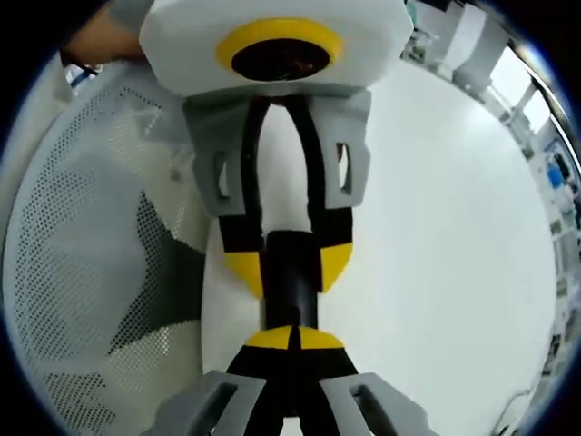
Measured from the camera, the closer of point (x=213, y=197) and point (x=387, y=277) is point (x=213, y=197).
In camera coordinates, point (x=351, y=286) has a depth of 0.15 meters.
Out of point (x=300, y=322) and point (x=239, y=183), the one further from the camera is point (x=300, y=322).
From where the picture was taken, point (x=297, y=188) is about 0.17 meters away.
